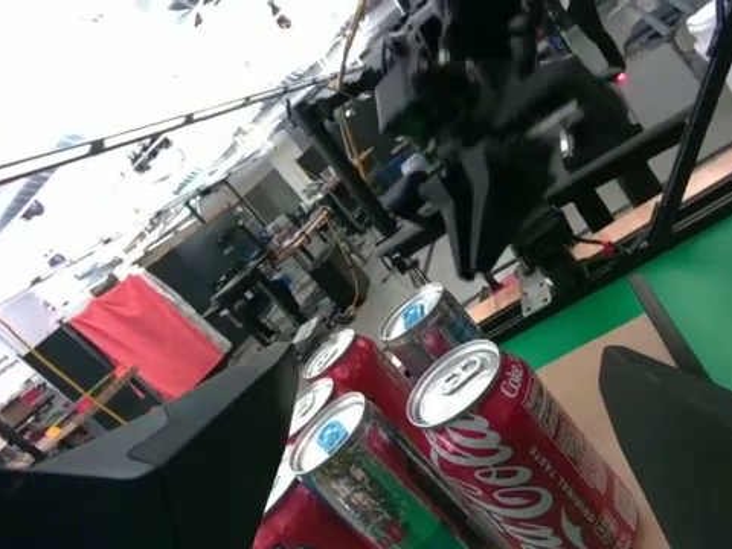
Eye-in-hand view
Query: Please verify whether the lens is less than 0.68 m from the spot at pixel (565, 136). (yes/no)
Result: Yes
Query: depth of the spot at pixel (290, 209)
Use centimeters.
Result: About 535.9 cm from the camera.
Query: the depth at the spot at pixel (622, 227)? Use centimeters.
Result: Approximately 78.4 cm.
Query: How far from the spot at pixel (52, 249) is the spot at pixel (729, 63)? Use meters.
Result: ~5.463 m
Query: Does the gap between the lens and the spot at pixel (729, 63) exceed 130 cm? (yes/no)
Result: No
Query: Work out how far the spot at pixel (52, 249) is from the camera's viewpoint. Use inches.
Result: 191.2 in, roughly.
